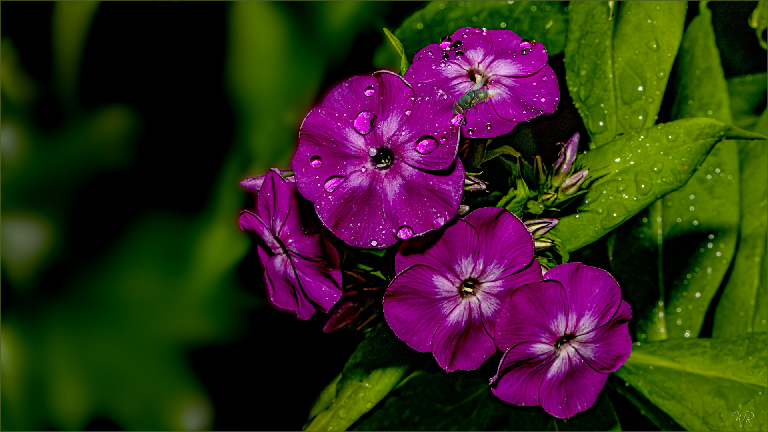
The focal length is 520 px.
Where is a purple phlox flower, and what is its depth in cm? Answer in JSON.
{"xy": [380, 160], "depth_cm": 7.0}
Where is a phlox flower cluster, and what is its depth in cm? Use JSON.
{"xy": [436, 234], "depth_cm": 7.2}
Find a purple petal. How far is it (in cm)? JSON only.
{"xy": [419, 304], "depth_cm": 7.6}
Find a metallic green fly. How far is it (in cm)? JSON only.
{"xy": [473, 95], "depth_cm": 6.9}
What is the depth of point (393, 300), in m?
0.074
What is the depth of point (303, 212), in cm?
7.8
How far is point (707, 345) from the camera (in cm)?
11.0
